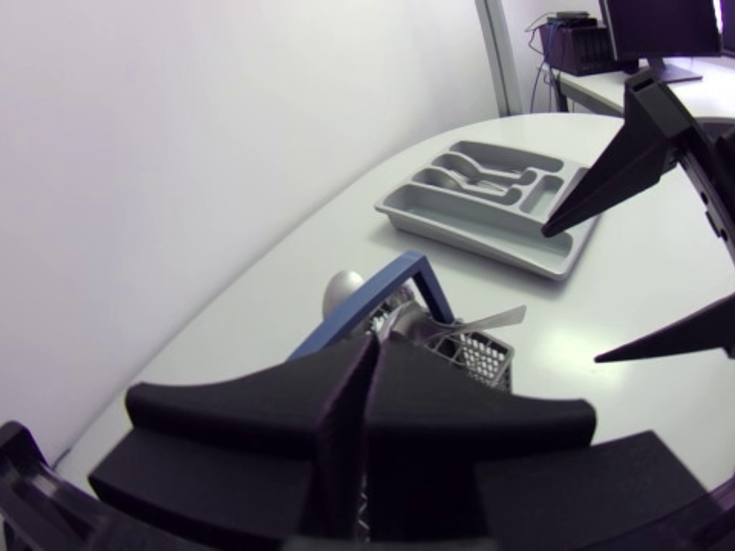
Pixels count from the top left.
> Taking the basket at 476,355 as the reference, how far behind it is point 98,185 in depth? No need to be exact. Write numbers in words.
Nineteen centimetres
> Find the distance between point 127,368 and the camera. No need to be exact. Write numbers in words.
Sixty centimetres
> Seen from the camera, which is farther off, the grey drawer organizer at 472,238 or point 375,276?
The grey drawer organizer at 472,238
